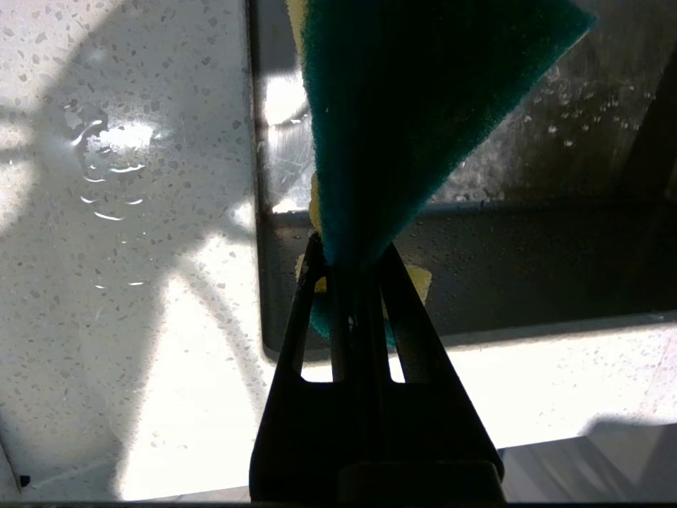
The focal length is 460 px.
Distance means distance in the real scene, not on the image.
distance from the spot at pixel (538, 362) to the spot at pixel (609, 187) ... 12.2 inches
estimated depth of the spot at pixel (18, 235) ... 8.3 inches
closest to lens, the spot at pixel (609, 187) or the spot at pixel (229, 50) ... the spot at pixel (229, 50)
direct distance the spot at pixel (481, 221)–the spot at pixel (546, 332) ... 7.6 inches
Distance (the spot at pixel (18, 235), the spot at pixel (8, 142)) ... 1.8 inches
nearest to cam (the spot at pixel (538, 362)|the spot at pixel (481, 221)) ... the spot at pixel (538, 362)
